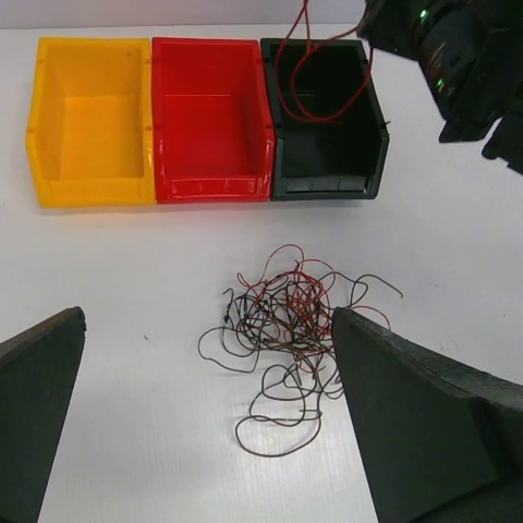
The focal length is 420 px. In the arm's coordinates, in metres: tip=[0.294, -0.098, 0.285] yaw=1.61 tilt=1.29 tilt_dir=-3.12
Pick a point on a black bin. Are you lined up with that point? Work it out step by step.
Black bin: pixel (324, 160)
Spot straight below the gripper: (192, 404)
Gap right in the picture ≈ 0.151 m
Gap up in the picture ≈ 0.275 m
Picture right, in the arm's axes = (cos(yaw), sin(yaw)) = (cos(1.61), sin(1.61)) = (-0.039, 0.999)
Picture up, in the arm's axes = (-sin(yaw), cos(yaw)) = (-0.999, -0.039)
Move = gap right × picture right + gap up × picture up = 0.151 × (-0.039, 0.999) + 0.275 × (-0.999, -0.039) = (-0.281, 0.140) m
New position = tip + move = (0.294, -0.098) + (-0.281, 0.140) = (0.013, 0.042) m
Length of the move = √((-0.281)² + 0.140²) = 0.314 m
Lined up (within 0.02 m)? 0.314 ≥ 0.02, so no
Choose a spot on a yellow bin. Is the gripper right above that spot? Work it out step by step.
Yellow bin: pixel (89, 141)
Spot straight below the gripper: (192, 404)
Gap right in the picture ≈ -0.125 m
Gap up in the picture ≈ 0.293 m
Picture right, in the arm's axes = (cos(yaw), sin(yaw)) = (cos(1.61), sin(1.61)) = (-0.039, 0.999)
Picture up, in the arm's axes = (-sin(yaw), cos(yaw)) = (-0.999, -0.039)
Move = gap right × picture right + gap up × picture up = -0.125 × (-0.039, 0.999) + 0.293 × (-0.999, -0.039) = (-0.288, -0.136) m
New position = tip + move = (0.294, -0.098) + (-0.288, -0.136) = (0.006, -0.234) m
Length of the move = √((-0.288)² + (-0.136)²) = 0.318 m
Lined up (within 0.02 m)? 0.318 ≥ 0.02, so no
